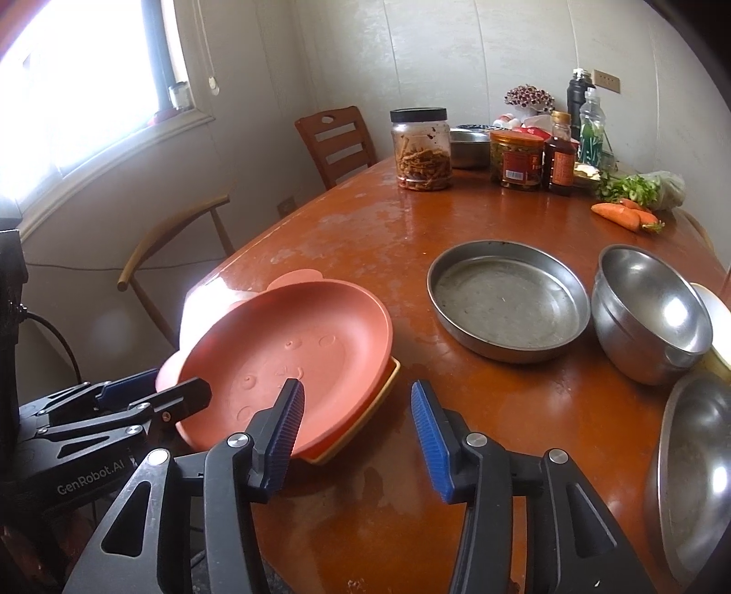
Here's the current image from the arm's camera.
<question>please estimate depth for the surface at (319, 438)
Report lengths in centimetres. Reply in plain English.</question>
<answer>It's 12.6 centimetres away.</answer>
<question>how far is it the yellow-rimmed tray @ (371, 412) to the surface at (283, 264)
Report lengths in centimetres. Reply in plain English.</question>
<answer>I get 23.0 centimetres.</answer>
<question>Which object lies further away from the lens, the yellow-rimmed tray @ (371, 412) or the surface at (163, 376)? Reply in plain English.</question>
<answer>The surface at (163, 376) is further away.</answer>
<question>Tell me how far into the scene the surface at (372, 338) sits, measured from the camera. Report lengths in centimetres. Reply in plain English.</question>
<answer>The depth is 18.5 centimetres.</answer>
<question>If you measured from the camera, would the surface at (331, 197) or the surface at (283, 264) be closer? Reply in plain English.</question>
<answer>Looks like the surface at (283, 264).</answer>
<question>Estimate the distance between the camera and the surface at (270, 189). Report lengths in centimetres. Reply in plain English.</question>
<answer>Around 115.5 centimetres.</answer>
<question>From where this photo was taken, how far away is the surface at (264, 135) (centimetres)? Reply in plain English.</question>
<answer>Maybe 101.8 centimetres.</answer>
